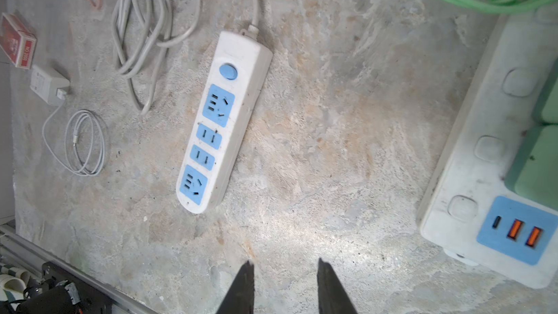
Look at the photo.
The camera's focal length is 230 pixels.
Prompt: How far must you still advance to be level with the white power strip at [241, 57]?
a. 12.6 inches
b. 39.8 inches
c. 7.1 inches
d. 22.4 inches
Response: c.

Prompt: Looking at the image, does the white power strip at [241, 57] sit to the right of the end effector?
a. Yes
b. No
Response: b.

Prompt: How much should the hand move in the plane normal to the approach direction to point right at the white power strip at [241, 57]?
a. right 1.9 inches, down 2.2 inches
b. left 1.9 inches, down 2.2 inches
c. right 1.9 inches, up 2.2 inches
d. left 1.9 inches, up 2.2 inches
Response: d.

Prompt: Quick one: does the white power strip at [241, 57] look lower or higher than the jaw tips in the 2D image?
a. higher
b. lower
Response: a.

